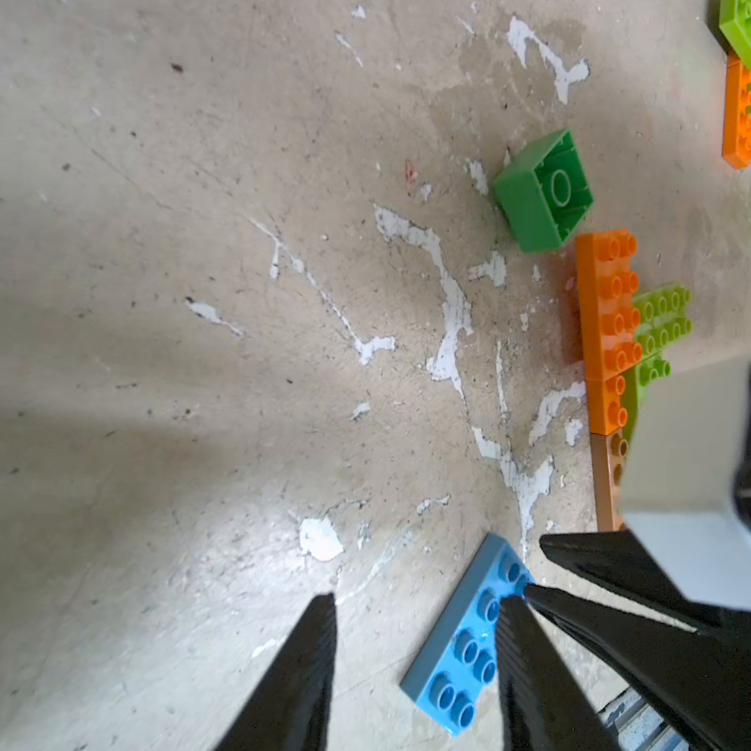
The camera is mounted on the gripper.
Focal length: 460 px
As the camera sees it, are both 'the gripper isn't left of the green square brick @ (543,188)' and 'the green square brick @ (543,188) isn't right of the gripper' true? no
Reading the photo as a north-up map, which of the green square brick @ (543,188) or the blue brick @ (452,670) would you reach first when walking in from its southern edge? the blue brick
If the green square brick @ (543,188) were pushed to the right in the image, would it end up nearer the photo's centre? no
